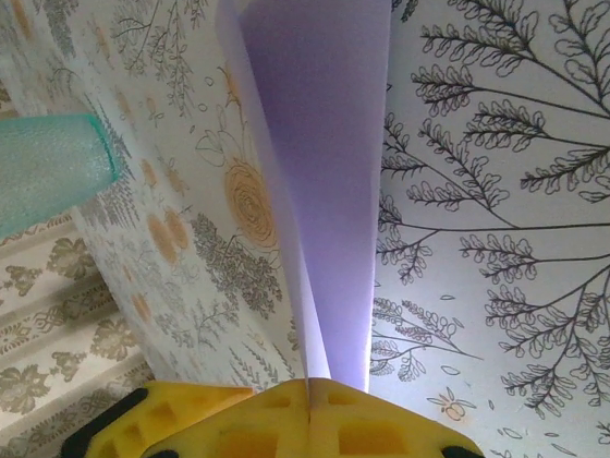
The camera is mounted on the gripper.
Find the real distance, not the image one, between the floral counter at (519, 195) and the point at (132, 159).

about 256 millimeters

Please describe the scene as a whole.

A yellow gripper with dark edges appears at the bottom of the view, next to a folded, pale purple sheet that extends upward. Beneath it is a whitish surface decorated with dark leafy branches and orange flowers. A translucent teal object resembling a cup is on the left, above an area of beige patterned fabric or covering.

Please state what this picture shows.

The picture shows a yellow gripper at a folded sheet of pale purple paper-like material above a surface printed with flowers and leaves, with a translucent teal cup-like object to the left.

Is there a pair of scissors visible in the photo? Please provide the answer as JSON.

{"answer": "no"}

What is the depth value of the floral counter at (519, 195)?

about 93 millimeters

how far the point at (300, 224) from the point at (565, 412)

about 95 millimeters

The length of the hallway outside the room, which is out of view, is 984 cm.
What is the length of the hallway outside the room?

The hallway outside the room is 984 cm long.

